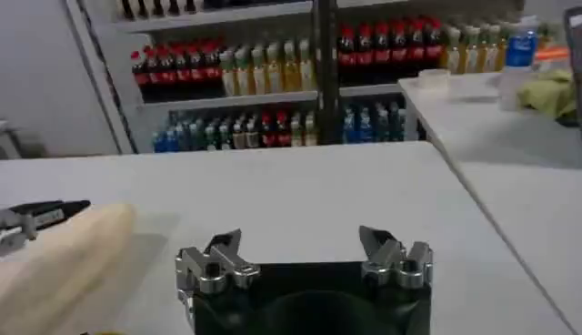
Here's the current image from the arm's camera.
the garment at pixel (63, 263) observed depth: 0.413 meters
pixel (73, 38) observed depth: 1.930 meters
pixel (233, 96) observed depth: 1.397 meters
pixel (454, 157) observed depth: 0.575 meters
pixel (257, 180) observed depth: 0.565 meters
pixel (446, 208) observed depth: 0.442 meters
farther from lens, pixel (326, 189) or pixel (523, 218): pixel (326, 189)
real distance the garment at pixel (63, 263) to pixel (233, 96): 1.095 meters
